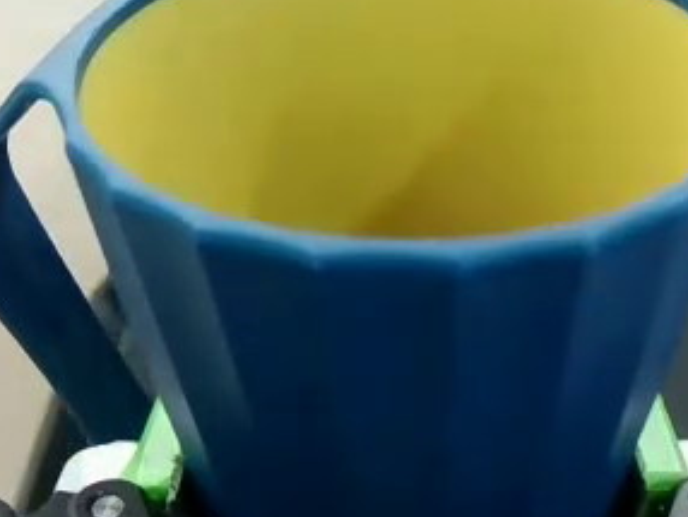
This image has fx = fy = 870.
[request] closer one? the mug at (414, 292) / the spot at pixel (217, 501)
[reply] mug at (414, 292)
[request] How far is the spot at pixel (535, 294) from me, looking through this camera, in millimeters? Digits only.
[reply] 64
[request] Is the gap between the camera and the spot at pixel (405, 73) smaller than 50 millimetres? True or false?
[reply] False.
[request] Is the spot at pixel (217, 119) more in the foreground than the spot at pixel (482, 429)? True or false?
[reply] False.
